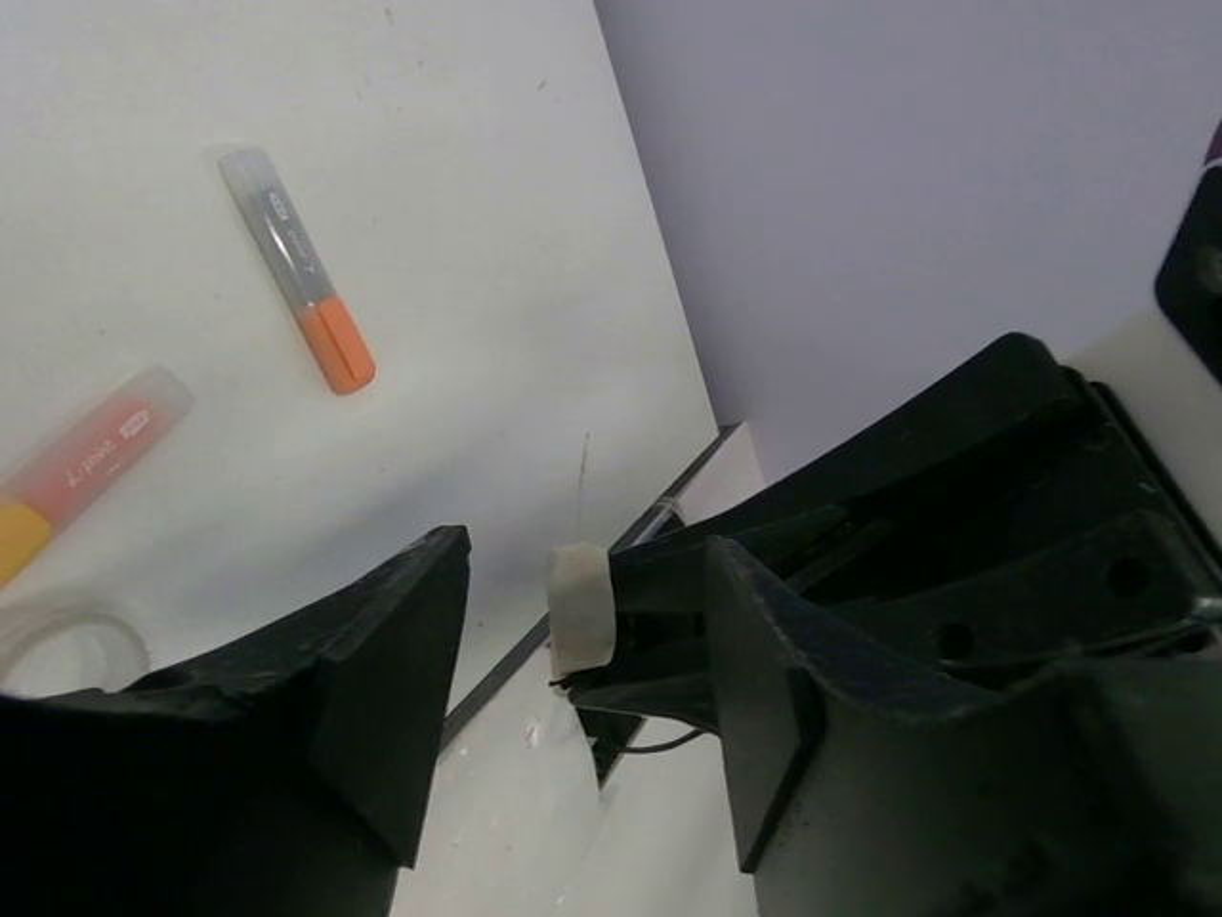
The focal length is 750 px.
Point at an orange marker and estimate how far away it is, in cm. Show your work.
Position in the image: (300, 272)
Endpoints: (235, 150), (360, 388)
Span in pixels = √((360 - 235)² + (388 - 150)²) = 269 px
Physical span ≈ 11.7 cm
Depth = focal length · physical span / span in pixels = 750 · 11.7 / 269 = 32.6 cm
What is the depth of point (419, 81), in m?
0.446
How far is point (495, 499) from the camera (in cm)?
46.1
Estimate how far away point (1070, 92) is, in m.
0.553
